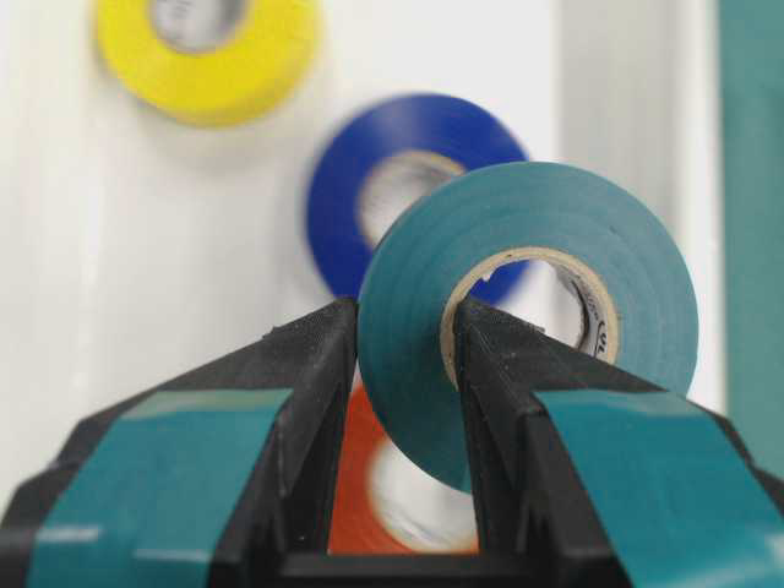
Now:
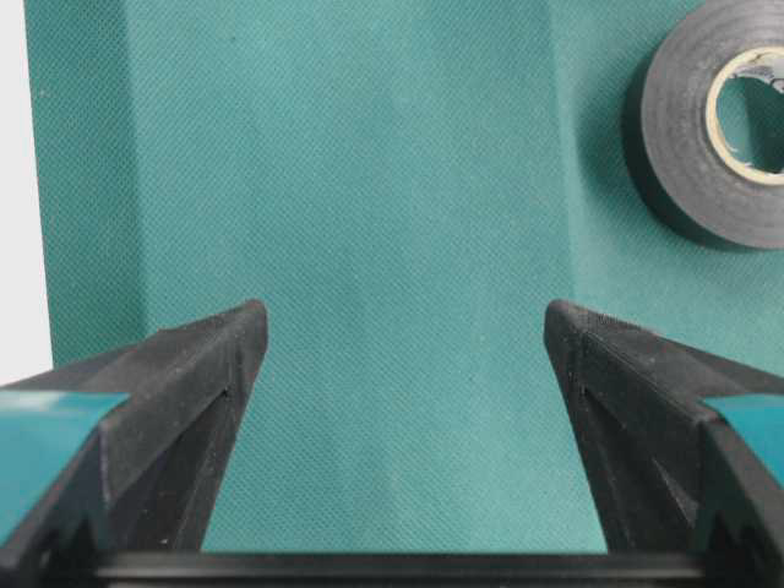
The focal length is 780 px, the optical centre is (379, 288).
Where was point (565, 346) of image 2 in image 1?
on the gripper
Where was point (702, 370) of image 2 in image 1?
on the gripper
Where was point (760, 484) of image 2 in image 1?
on the gripper
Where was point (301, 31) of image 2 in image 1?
out of view
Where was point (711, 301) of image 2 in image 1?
out of view
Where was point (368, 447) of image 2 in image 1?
out of view
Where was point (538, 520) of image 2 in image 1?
out of view
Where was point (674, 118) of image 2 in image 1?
out of view
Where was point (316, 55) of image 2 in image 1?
out of view
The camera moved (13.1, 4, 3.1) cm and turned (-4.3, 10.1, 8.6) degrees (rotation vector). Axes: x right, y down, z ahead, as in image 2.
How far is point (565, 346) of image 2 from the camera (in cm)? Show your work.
In image 1: it moves with the camera, so can't triangulate
Estimated depth ≈ 14.7 cm
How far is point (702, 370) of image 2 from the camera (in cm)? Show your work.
In image 1: it moves with the camera, so can't triangulate
Estimated depth ≈ 10.9 cm
